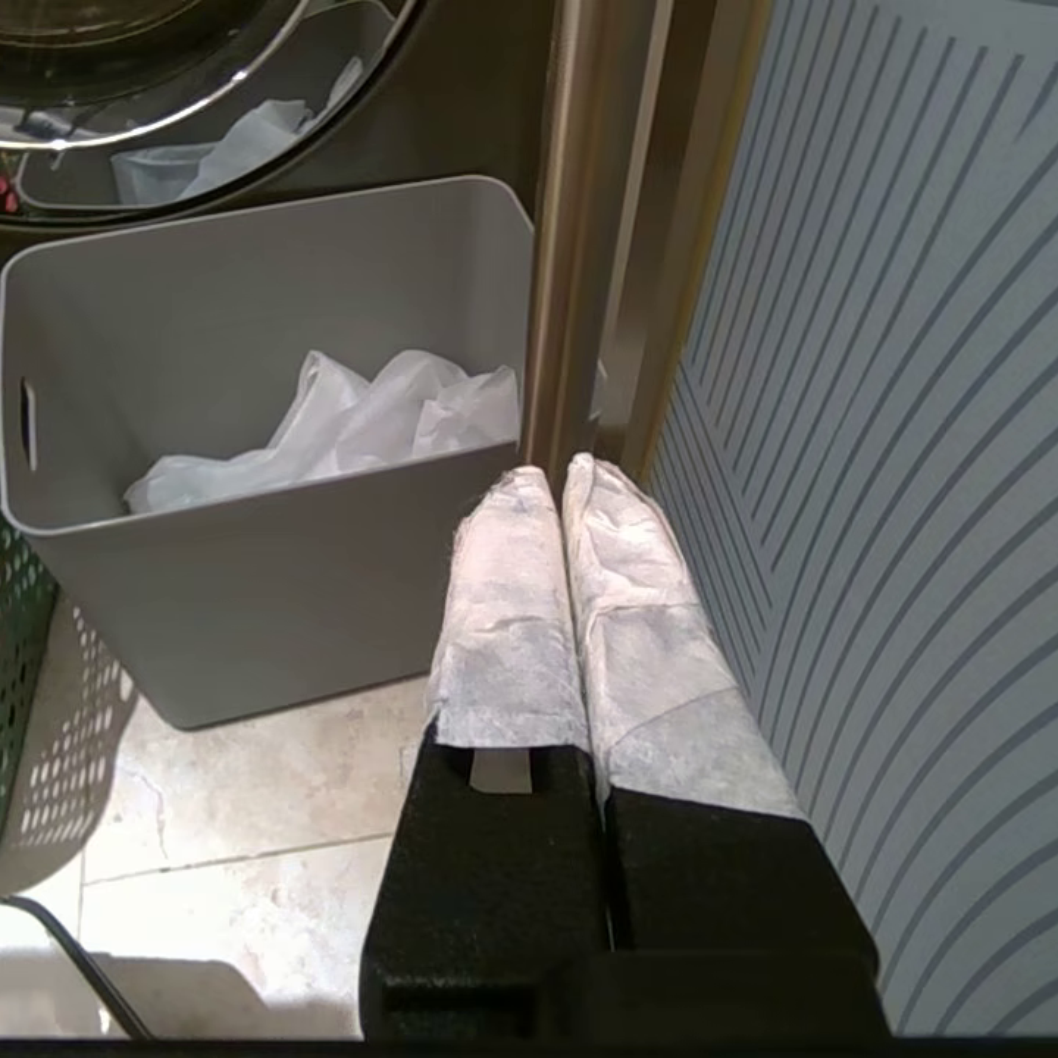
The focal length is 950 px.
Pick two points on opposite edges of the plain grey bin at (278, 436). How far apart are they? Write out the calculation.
Physical size ~ 37.0 cm
Edge pixels: (242, 212), (320, 697)
Apparent size = sqrt((320 - 242)**2 + (697 - 212)**2) = 491 px
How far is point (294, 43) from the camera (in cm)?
60.0
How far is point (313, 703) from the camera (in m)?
0.780
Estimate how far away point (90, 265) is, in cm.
67.3
